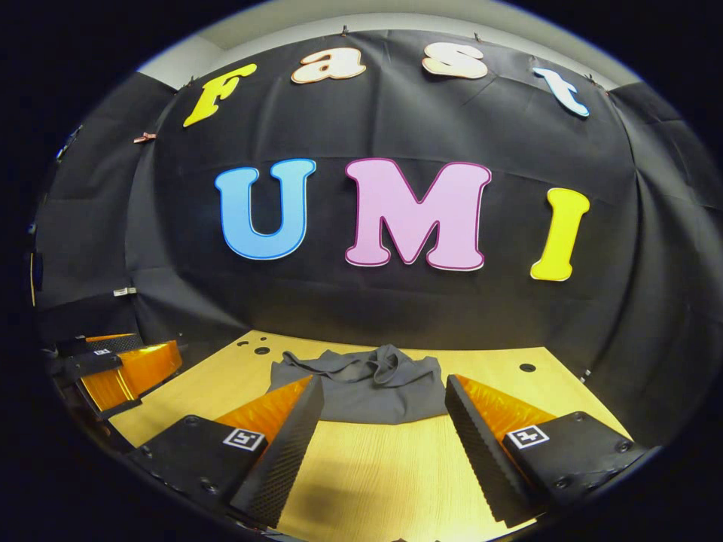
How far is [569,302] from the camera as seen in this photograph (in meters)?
0.562

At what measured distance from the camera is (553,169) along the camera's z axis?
1.466ft

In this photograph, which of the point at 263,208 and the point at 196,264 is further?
the point at 196,264

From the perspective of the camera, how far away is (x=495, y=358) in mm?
638

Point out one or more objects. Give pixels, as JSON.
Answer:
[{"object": "table", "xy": [381, 481]}]

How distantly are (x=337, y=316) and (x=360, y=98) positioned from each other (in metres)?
0.709

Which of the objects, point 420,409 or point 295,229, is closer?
point 420,409

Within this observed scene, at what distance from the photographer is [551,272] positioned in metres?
0.545

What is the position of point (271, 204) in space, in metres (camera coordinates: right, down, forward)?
(-0.245, -0.203, 0.598)

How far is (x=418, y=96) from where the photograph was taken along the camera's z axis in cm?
45.3

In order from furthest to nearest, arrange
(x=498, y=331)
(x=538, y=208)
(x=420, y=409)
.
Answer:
(x=498, y=331), (x=538, y=208), (x=420, y=409)

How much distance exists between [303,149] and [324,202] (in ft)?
0.583

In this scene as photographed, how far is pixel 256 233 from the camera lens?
62.4cm

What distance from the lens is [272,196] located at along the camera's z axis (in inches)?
23.21

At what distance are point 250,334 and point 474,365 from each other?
77.3 cm

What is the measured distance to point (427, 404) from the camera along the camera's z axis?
42.6 centimetres

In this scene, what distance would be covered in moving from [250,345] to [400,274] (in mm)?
557

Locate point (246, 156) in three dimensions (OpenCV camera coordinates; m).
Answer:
(-0.333, -0.366, 0.558)
